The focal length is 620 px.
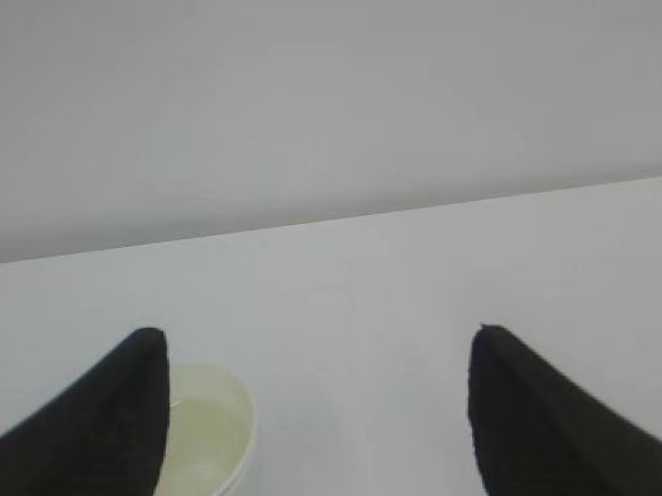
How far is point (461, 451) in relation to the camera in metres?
0.354

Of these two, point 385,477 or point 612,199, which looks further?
point 612,199

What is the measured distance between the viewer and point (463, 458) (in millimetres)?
351

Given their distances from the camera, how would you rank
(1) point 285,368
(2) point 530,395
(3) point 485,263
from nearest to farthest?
(2) point 530,395 < (1) point 285,368 < (3) point 485,263

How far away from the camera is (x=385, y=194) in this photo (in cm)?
56.1

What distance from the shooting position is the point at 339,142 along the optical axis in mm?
507

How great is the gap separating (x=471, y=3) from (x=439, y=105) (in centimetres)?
8.6

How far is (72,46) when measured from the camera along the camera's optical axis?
40.2 centimetres

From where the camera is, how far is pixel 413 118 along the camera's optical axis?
50.9cm

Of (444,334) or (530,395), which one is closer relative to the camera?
(530,395)

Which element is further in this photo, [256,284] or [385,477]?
[256,284]

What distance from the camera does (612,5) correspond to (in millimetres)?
477

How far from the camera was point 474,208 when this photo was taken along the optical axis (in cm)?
55.1

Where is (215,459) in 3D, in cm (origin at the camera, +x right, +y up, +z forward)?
(-6.2, -11.4, 34.3)

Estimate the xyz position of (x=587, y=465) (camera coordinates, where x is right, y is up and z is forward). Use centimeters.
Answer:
(3.0, -2.5, 7.7)

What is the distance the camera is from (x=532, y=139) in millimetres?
556

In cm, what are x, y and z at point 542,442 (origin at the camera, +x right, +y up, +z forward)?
(2.9, -2.7, 9.0)

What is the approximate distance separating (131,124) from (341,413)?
25.5 centimetres

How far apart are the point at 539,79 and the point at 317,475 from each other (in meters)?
0.357

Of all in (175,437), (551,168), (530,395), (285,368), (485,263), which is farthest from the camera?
(551,168)

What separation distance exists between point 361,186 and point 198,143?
0.150 meters

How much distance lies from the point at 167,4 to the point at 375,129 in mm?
192

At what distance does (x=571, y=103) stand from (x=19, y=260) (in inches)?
19.08
